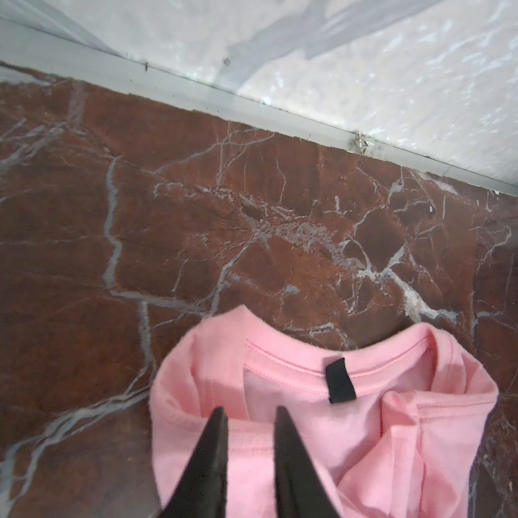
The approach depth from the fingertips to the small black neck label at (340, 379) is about 5 centimetres.
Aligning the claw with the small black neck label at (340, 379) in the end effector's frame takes 5 centimetres right and 4 centimetres down.
